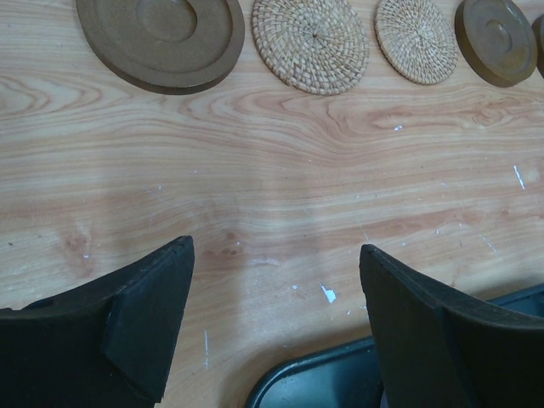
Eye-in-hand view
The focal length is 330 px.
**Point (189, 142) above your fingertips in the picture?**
yes

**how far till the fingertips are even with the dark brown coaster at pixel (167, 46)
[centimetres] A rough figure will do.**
approx. 14 cm

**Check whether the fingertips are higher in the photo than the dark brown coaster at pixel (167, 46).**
no

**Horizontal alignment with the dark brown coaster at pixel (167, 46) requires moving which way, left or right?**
left

